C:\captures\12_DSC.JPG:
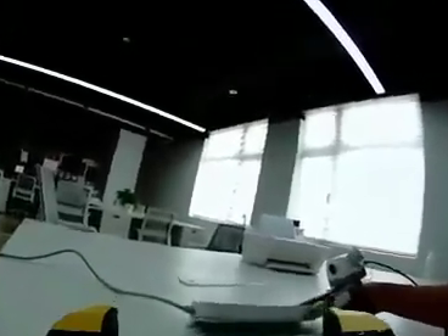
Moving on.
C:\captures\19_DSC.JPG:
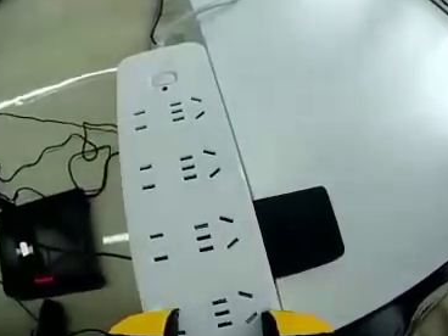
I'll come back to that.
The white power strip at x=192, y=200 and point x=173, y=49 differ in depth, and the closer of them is the white power strip at x=192, y=200.
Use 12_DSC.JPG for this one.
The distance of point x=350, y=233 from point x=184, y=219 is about 3.38 m.
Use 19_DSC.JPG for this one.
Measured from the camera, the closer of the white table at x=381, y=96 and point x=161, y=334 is point x=161, y=334.
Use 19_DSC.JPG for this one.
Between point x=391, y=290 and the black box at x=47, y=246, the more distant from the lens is the black box at x=47, y=246.
